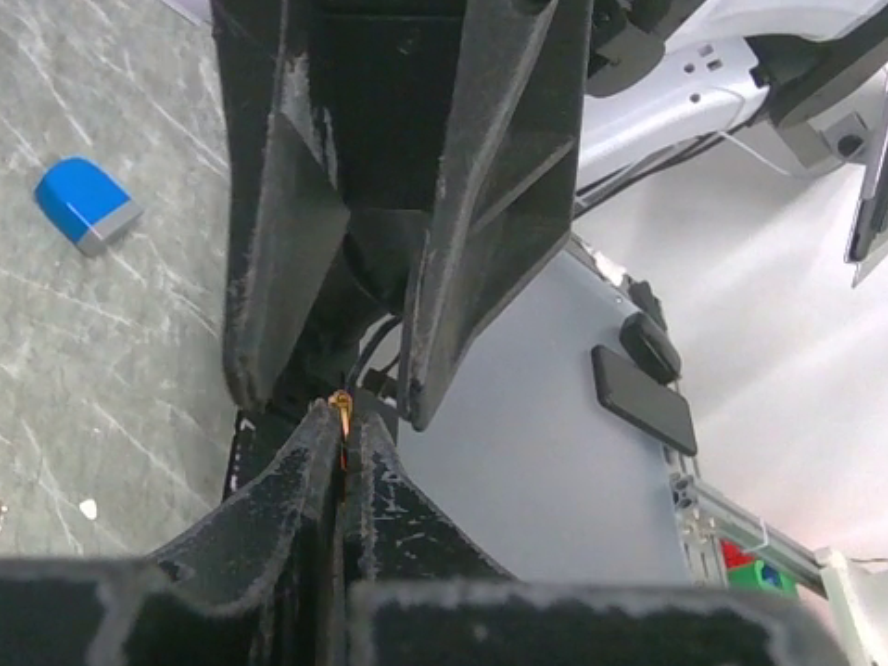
Prompt: Quick one: is the small blue block under 14 centimeters wide?
Response: yes

